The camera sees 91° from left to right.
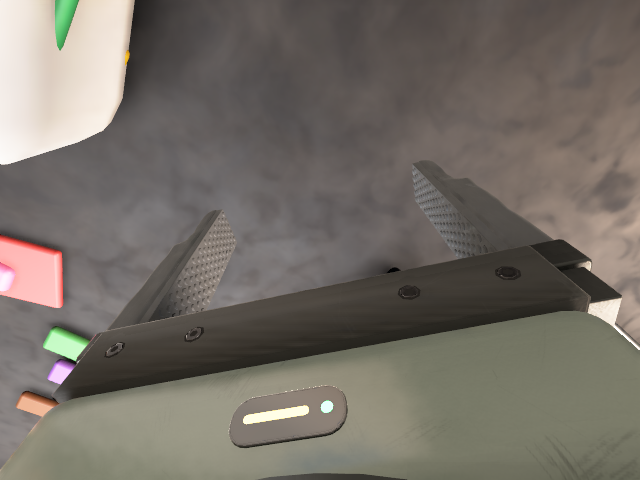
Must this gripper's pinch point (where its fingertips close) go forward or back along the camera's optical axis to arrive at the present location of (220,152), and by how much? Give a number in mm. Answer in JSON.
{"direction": "forward", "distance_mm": 44}

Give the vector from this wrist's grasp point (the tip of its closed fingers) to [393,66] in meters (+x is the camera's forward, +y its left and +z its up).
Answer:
(0.019, -0.048, 0.092)

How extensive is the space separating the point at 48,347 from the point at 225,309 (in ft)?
1.14

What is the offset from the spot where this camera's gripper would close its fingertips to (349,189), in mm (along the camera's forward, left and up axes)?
(59, -23, 19)

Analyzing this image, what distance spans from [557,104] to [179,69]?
0.838 ft

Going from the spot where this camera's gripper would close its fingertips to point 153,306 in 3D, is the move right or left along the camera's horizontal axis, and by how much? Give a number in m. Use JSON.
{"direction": "left", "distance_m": 0.058}

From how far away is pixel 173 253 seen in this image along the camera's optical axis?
14.5 centimetres

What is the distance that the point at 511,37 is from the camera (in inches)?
7.73

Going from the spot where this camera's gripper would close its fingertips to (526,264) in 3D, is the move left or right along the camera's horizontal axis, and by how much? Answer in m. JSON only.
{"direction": "right", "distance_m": 0.045}

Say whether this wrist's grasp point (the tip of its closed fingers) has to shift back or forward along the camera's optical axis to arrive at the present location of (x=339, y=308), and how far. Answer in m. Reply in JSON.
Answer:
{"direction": "back", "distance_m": 0.115}

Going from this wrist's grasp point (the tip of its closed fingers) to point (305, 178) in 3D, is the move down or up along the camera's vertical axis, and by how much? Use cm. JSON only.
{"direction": "up", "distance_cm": 2.6}

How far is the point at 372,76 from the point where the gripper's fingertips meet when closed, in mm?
96

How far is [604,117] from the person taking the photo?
0.22m

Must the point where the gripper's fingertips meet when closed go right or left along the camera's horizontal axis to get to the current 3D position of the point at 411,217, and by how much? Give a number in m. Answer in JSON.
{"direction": "right", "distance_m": 0.075}

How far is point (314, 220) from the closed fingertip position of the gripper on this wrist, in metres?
0.07

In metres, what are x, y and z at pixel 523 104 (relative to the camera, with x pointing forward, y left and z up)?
(0.215, -0.140, 0.093)

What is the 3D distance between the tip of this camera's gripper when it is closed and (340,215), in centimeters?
7.1

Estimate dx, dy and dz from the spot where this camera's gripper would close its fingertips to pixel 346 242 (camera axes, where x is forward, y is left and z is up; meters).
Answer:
(0.082, -0.023, -0.023)

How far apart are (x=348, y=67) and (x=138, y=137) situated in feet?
0.51

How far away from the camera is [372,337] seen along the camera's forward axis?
6.0cm
